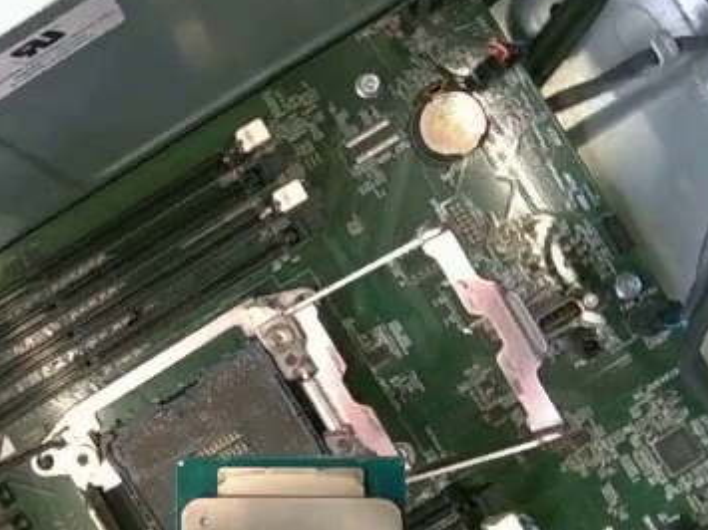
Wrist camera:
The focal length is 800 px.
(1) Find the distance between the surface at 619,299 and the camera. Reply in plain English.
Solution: In camera coordinates, the surface at 619,299 has a depth of 0.256 m.
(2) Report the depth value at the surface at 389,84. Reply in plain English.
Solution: The distance between the lens and the surface at 389,84 is 0.249 m.
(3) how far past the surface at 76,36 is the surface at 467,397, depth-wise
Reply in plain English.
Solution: Subtracting the depth of the surface at 76,36 from that of the surface at 467,397 gives 0.116 m.
